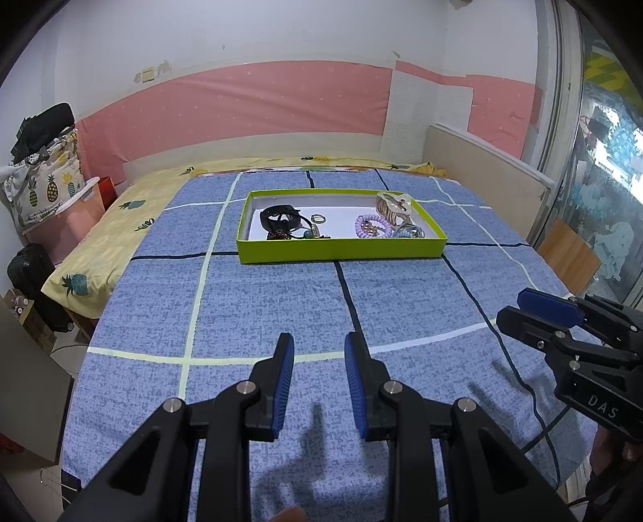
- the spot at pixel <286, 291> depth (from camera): 26.3 cm.
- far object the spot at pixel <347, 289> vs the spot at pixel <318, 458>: The spot at pixel <347, 289>.
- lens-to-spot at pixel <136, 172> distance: 123.3 cm.
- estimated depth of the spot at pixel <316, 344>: 21.7 cm.
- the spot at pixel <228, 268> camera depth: 28.7 cm.
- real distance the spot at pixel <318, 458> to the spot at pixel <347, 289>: 17.6 cm.
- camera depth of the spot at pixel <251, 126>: 122.2 cm.
